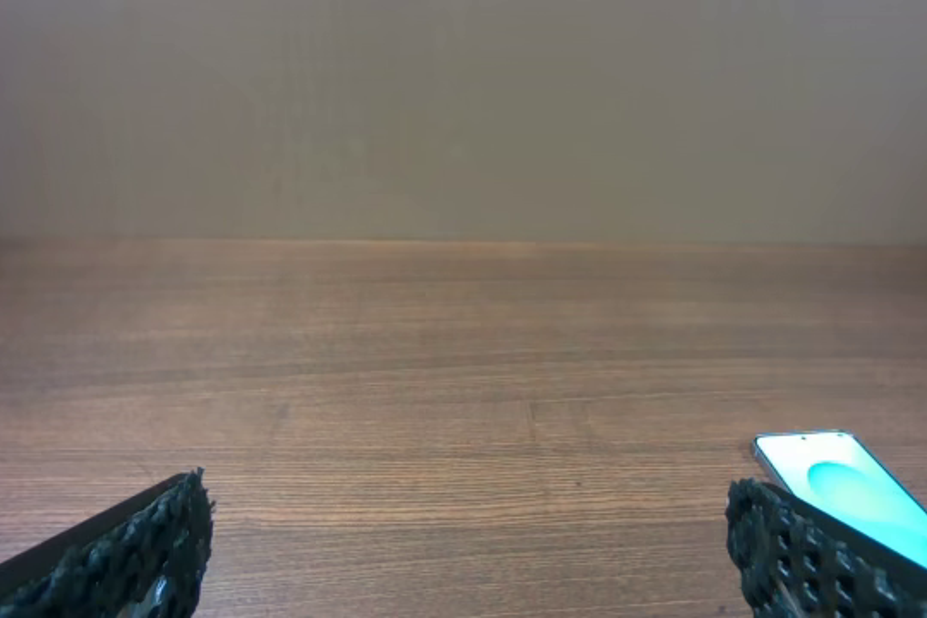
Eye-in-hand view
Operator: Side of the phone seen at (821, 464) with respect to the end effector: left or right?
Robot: Confirmed: right.
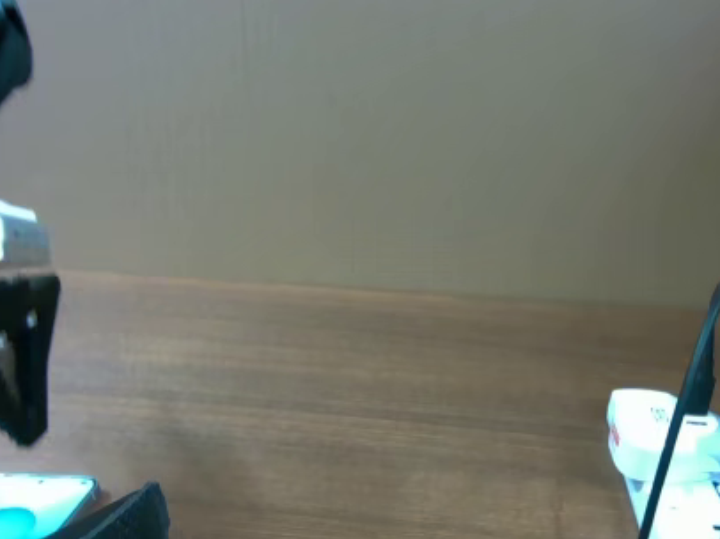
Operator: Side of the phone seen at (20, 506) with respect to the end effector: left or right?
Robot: Confirmed: left.
